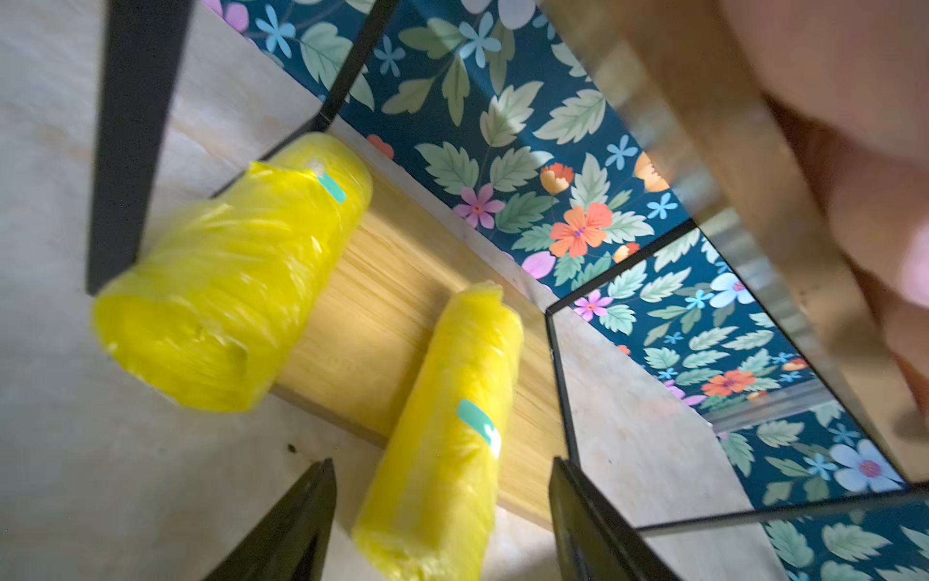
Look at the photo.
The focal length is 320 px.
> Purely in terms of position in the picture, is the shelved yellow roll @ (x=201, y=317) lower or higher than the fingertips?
Higher.
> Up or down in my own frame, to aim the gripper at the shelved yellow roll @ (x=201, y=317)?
Up.
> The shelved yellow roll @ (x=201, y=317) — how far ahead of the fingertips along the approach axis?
About 14 mm.
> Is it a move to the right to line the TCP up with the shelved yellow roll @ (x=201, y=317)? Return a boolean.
False
